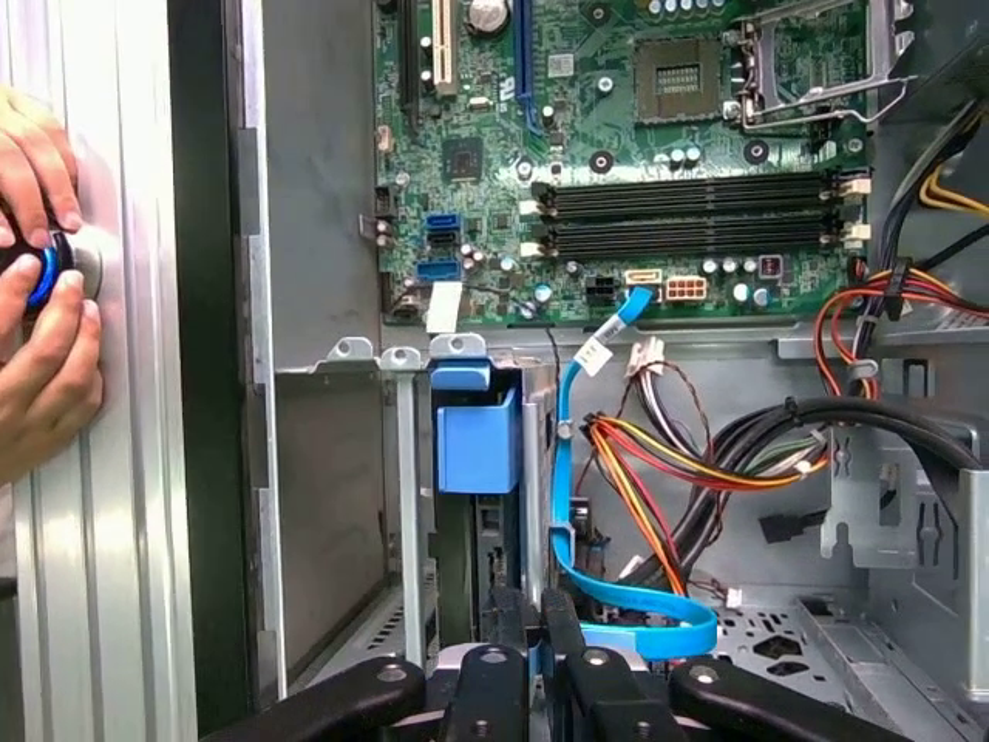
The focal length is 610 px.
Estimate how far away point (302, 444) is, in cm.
25.1
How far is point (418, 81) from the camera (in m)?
0.32
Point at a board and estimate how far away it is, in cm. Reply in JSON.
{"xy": [469, 158], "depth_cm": 32.2}
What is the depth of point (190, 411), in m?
0.18
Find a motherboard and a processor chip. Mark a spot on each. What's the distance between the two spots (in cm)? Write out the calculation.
Motherboard: pixel (581, 150), depth ~ 31.2 cm
Processor chip: pixel (677, 73), depth ~ 30.2 cm
Offset across the image ~ 5.8 cm
Depth offset = 31.2 - 30.2 = 1.0 cm
Straight-line distance = sqrt(offset across the image**2 + depth offset**2) = sqrt(5.8**2 + 1.0**2) = 5.9 cm
